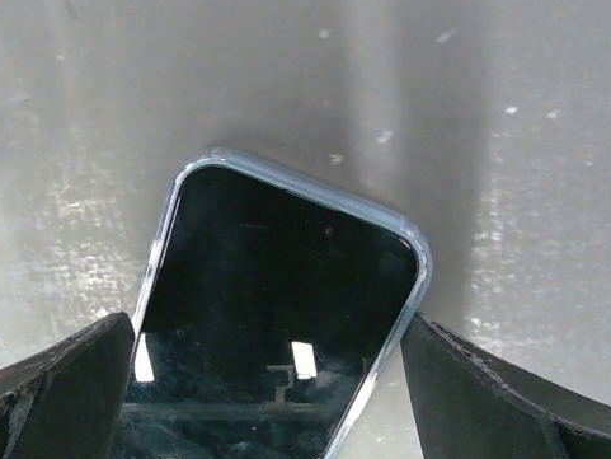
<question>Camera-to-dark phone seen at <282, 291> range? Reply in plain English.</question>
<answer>The distance between the lens and the dark phone seen at <282, 291> is 14.2 cm.</answer>
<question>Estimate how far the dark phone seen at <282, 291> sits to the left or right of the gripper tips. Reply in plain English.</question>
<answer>Laterally, the dark phone seen at <282, 291> lies away from the gripper tips by 0.5 cm right.</answer>
